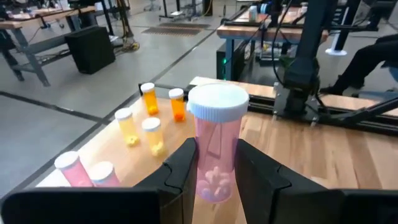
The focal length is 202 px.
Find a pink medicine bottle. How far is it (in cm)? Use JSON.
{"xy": [214, 146], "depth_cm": 9.1}
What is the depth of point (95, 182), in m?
0.223
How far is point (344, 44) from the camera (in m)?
3.119
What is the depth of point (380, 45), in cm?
43.3
